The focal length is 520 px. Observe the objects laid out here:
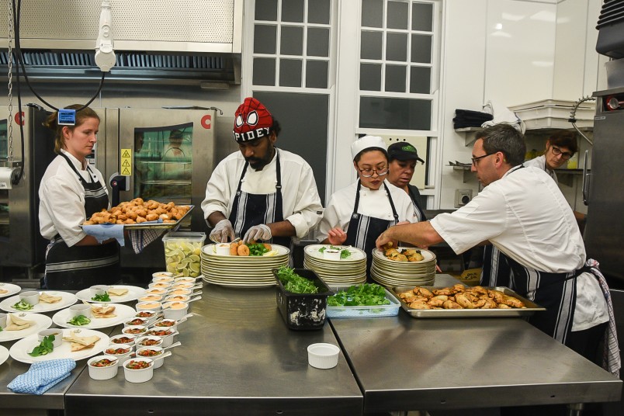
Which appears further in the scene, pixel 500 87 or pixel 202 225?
pixel 500 87

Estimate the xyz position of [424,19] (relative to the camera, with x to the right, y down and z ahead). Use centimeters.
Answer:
(115, -191, 525)

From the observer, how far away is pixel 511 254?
8.09 ft

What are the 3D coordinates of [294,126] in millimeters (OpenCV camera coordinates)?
(-174, -814, 5145)

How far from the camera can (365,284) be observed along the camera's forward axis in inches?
90.4

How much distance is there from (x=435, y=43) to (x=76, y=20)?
3332mm

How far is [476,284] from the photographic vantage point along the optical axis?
434 cm

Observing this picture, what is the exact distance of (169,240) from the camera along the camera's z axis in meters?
2.54

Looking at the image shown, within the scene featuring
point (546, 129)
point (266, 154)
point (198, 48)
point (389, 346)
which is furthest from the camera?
point (546, 129)

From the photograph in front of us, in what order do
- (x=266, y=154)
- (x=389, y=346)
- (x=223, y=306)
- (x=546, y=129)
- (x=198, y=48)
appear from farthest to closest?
(x=546, y=129) > (x=198, y=48) > (x=266, y=154) > (x=223, y=306) > (x=389, y=346)

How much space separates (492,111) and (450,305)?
3399mm

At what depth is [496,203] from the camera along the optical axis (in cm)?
238

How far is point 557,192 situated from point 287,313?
1.45m

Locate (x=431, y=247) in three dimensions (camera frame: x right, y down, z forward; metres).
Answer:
(1.12, 0.37, 4.88)

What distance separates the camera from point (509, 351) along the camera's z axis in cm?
179

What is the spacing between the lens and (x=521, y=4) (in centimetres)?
520

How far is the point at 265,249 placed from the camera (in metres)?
2.49

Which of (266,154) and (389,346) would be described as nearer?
(389,346)

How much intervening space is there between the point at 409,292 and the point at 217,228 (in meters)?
1.09

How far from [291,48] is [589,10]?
282 centimetres

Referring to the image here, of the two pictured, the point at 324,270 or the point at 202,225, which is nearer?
the point at 324,270

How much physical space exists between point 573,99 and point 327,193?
2.56 meters

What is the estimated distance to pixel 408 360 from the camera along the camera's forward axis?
66.7 inches
